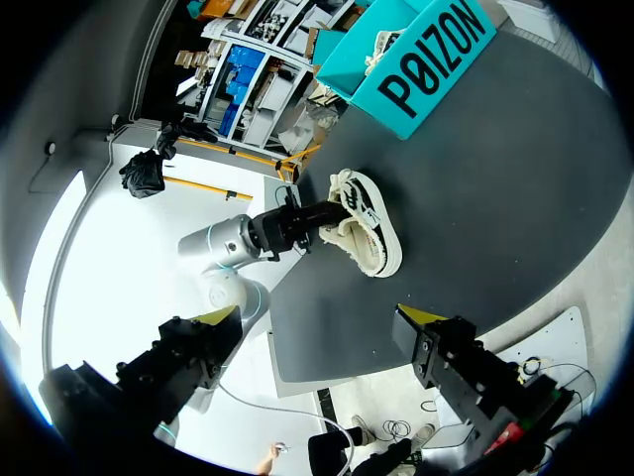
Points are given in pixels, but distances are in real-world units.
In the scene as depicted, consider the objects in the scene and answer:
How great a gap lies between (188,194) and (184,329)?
2197 millimetres

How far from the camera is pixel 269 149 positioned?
2.59 meters

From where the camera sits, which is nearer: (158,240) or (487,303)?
(487,303)

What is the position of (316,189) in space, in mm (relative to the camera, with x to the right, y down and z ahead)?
(-6, -148, 658)

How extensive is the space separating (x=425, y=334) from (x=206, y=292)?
39.3cm

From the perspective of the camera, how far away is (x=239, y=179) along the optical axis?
218.5 centimetres

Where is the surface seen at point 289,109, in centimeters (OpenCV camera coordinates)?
(-35.7, -157.2, 223.5)

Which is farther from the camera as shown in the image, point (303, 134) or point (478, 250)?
point (303, 134)

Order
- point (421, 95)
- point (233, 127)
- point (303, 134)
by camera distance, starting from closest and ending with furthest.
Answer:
point (421, 95) → point (233, 127) → point (303, 134)

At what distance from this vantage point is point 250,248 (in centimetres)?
38.3

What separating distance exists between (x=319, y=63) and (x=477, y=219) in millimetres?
1816

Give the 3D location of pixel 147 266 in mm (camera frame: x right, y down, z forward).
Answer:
(-1420, 249, 1283)

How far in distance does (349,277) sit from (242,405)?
4.875 ft

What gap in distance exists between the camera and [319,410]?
4.341 ft

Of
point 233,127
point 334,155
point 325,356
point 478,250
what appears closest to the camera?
point 478,250

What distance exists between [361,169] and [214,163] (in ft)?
7.07

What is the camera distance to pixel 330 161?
0.62 m

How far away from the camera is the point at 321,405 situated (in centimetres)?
135.5

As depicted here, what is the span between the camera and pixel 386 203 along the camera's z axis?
0.40 metres

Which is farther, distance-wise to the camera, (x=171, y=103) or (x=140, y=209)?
(x=171, y=103)

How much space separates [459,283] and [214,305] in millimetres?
414

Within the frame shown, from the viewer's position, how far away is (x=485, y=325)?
7.67 inches

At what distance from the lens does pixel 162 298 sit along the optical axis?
124.7cm
